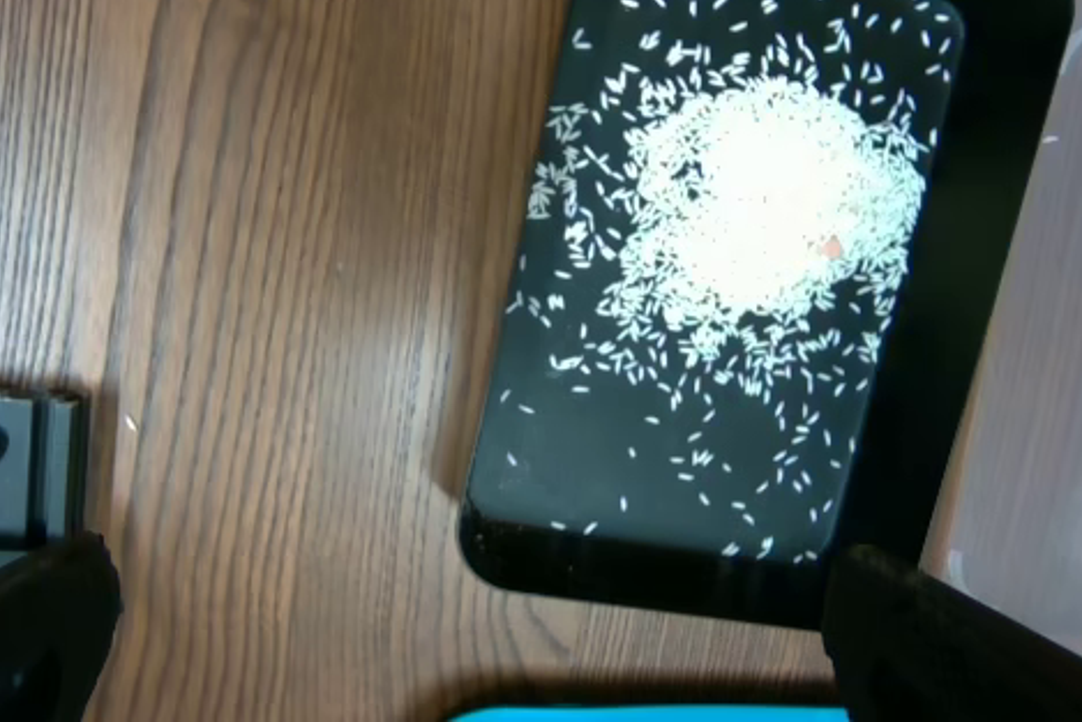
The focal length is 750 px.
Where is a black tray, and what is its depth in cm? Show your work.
Position in the image: (600, 522)
Opposite edges: (529, 207), (991, 305)
Size in the image = √((991 - 529)² + (305 - 207)²) = 472 px
True size ≈ 18.4 cm
Depth = focal length × true size / size in the image = 750 × 18.4 / 472 = 29.2 cm
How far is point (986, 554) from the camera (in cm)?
34.3
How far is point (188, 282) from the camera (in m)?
0.285
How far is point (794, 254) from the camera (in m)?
0.310
